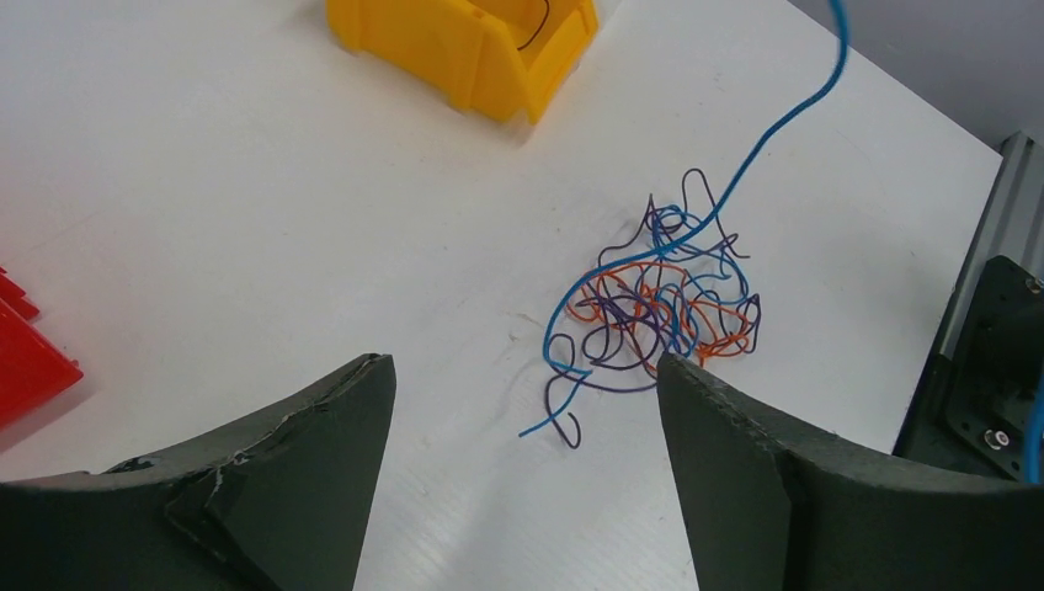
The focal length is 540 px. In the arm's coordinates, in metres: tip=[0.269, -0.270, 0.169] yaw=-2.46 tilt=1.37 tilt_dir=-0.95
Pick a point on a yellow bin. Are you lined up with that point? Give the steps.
Yellow bin: at (494, 49)
Going straight down, the gripper lands at: (457, 466)
Offset right in the picture ≈ -0.001 m
Offset up in the picture ≈ 0.238 m
Picture right, in the arm's axes = (cos(yaw), sin(yaw)) = (cos(-2.46), sin(-2.46)) = (-0.777, -0.630)
Picture up, in the arm's axes = (-sin(yaw), cos(yaw)) = (0.630, -0.777)
Move = offset right × picture right + offset up × picture up = -0.001 × (-0.777, -0.630) + 0.238 × (0.630, -0.777) = (0.151, -0.184) m
Goal = tip + move = (0.269, -0.270) + (0.151, -0.184) = (0.420, -0.454) m
Length of the move = √(0.151² + (-0.184)²) = 0.238 m
Lined up (within 0.02 m)? 0.238 ≥ 0.02, so no
